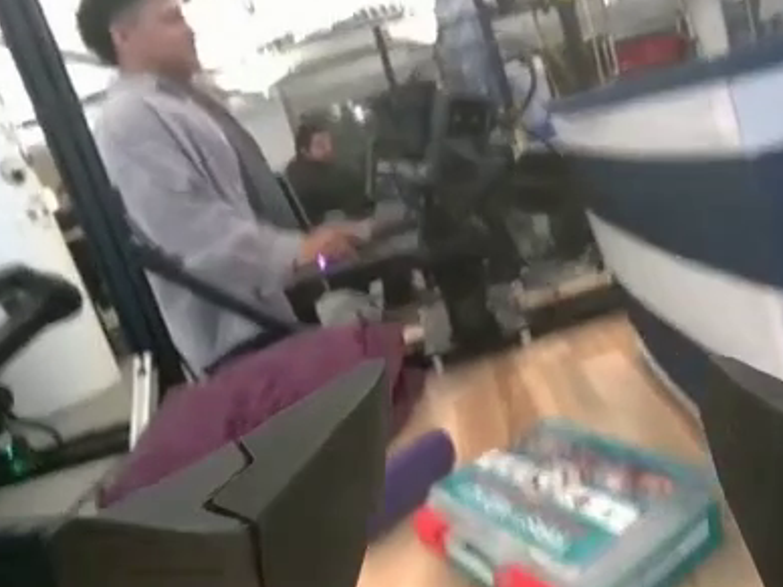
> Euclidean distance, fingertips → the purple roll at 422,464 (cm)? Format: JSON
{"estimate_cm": 41.1}
